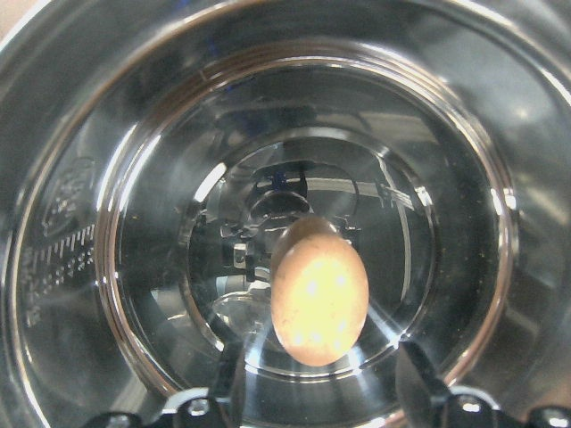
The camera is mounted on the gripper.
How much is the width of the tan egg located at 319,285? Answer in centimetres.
I'd put it at 3.7 centimetres.
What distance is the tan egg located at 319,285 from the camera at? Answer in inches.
Roughly 6.0 inches.
